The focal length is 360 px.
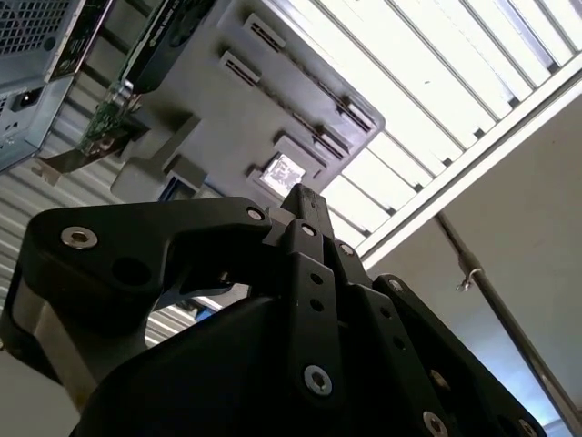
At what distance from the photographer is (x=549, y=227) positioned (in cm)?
133.0

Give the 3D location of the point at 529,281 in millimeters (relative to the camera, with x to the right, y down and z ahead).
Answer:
(995, 265, 1479)

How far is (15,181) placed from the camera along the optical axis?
39.7cm

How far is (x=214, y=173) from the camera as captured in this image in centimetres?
37.9

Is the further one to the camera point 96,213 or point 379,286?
point 379,286

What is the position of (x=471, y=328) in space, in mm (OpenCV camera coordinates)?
(855, 520, 1682)

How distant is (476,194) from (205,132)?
1166mm

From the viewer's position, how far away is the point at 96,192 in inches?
15.89

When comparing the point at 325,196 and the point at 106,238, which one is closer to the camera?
the point at 106,238

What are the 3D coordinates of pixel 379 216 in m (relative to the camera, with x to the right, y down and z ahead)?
(0.103, -0.002, 0.413)

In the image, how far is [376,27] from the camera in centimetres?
31.2

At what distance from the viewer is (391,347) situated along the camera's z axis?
0.252ft

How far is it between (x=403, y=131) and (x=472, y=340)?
1.711m

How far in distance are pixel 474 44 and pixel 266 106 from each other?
194 mm

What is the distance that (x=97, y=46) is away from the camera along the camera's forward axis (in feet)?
1.066

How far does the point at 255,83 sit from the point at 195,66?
58 millimetres

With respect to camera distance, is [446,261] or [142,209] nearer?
[142,209]

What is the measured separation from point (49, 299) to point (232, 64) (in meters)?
0.282

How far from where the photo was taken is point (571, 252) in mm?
1390

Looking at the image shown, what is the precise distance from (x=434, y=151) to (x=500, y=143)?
0.067 meters

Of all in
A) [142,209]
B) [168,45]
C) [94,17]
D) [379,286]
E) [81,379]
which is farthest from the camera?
[94,17]

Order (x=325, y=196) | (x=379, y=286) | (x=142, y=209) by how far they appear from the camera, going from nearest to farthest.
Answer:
1. (x=142, y=209)
2. (x=379, y=286)
3. (x=325, y=196)

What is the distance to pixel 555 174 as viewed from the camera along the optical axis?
121.8 cm
